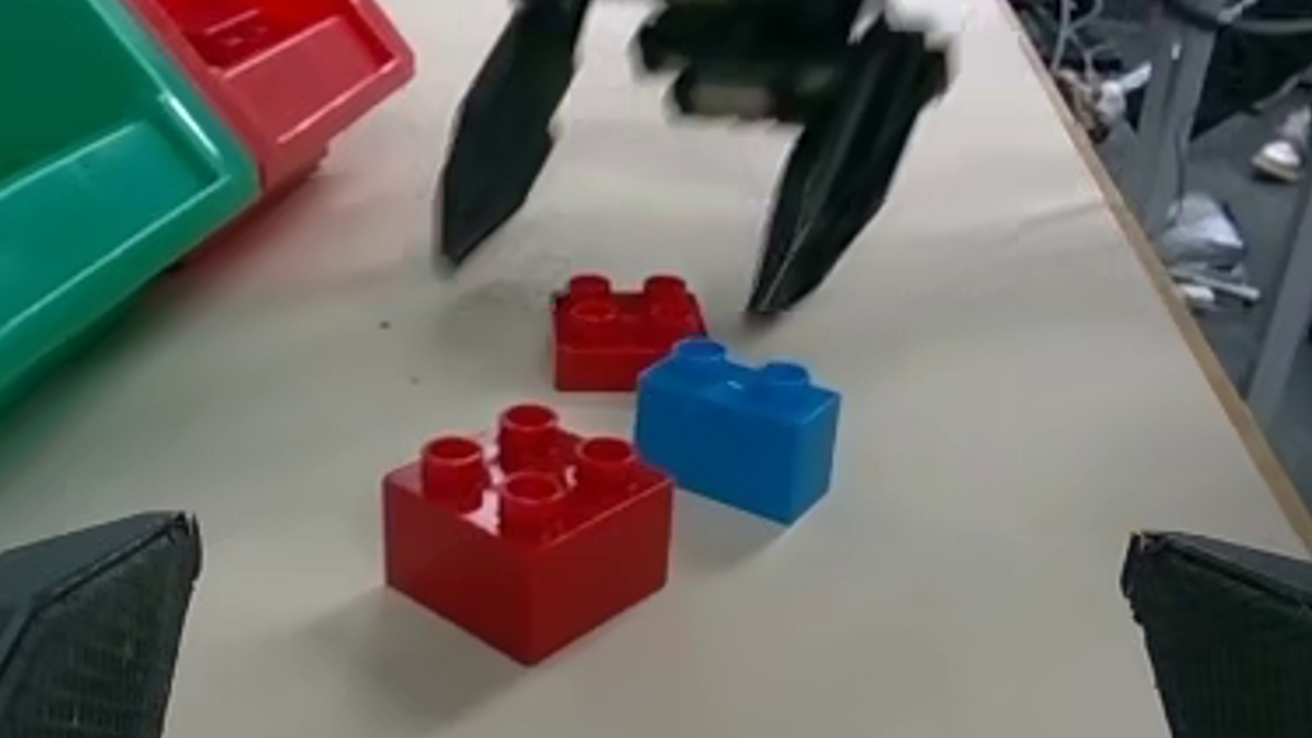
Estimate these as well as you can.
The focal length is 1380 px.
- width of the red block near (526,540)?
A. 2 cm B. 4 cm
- B
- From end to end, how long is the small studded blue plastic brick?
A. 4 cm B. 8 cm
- A
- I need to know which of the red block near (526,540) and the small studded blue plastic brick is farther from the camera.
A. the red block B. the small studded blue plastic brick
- B
